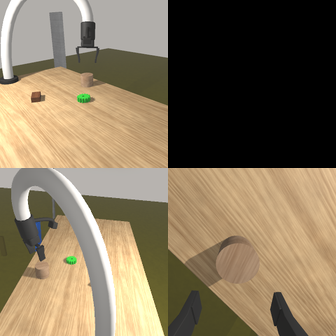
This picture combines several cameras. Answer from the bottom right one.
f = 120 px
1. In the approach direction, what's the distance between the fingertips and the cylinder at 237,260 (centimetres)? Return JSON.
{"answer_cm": 5.3}
